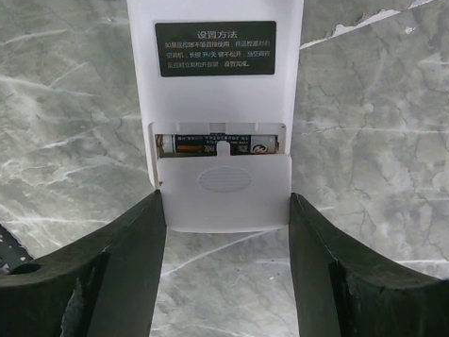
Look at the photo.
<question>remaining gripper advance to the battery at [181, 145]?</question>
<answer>0.6 cm</answer>
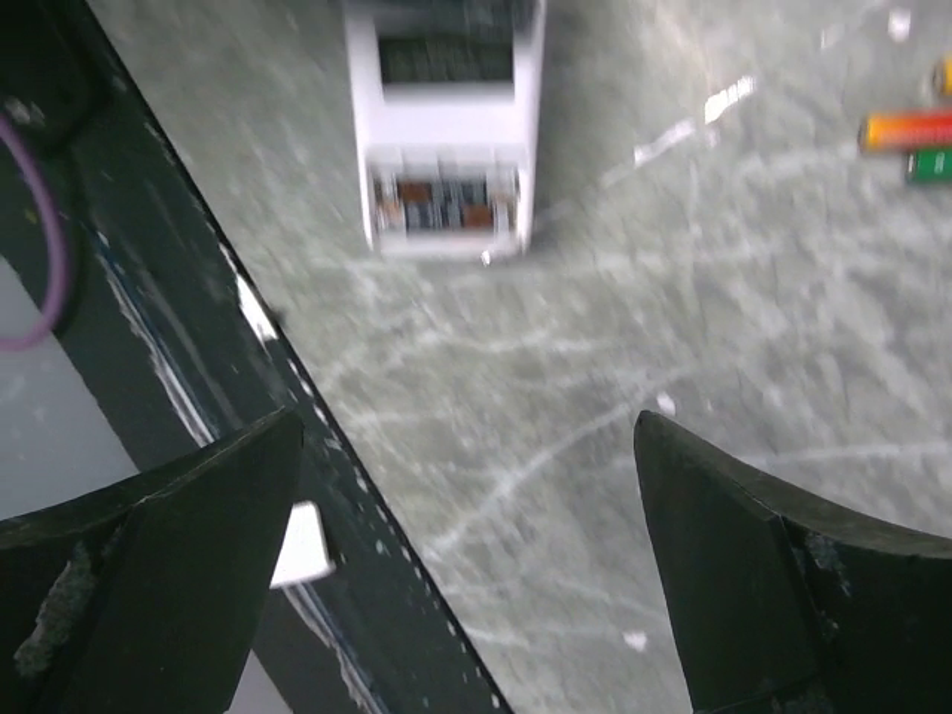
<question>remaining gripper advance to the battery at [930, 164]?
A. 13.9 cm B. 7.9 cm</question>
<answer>B</answer>
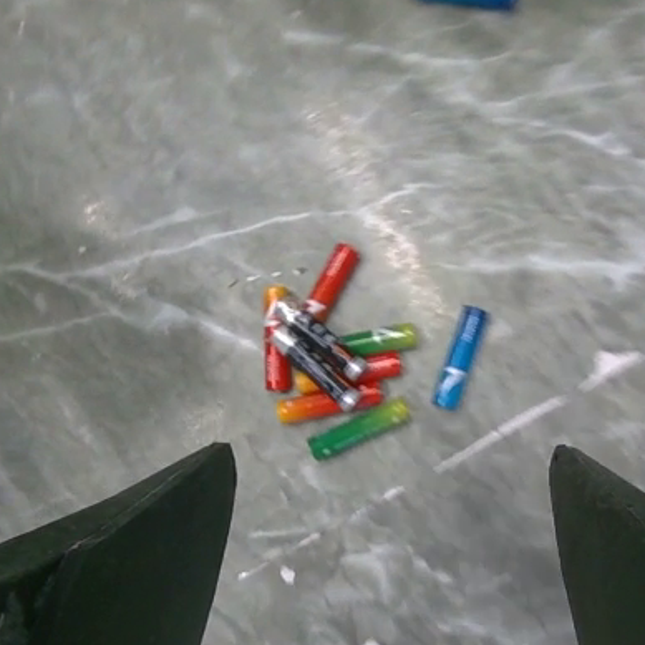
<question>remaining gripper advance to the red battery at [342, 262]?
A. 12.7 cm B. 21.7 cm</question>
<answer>A</answer>
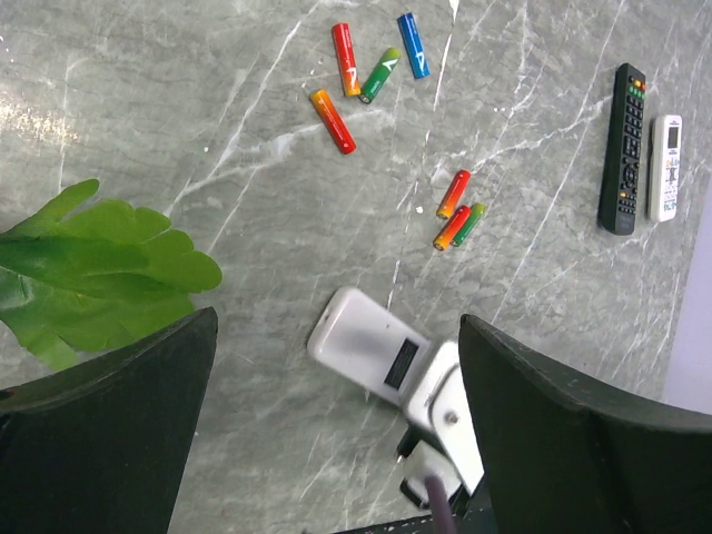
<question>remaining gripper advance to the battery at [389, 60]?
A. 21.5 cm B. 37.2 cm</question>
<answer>A</answer>
